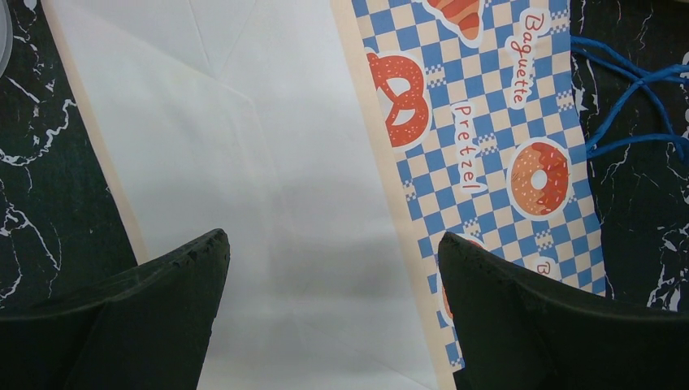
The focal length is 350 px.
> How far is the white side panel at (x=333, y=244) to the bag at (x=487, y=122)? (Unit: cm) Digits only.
11.8
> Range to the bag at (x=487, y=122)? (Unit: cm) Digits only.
21.1
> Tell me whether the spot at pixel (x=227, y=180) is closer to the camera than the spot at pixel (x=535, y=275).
No
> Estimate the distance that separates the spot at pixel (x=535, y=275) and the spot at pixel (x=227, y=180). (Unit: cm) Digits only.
16.0
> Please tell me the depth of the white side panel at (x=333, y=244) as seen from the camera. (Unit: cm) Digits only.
21.0
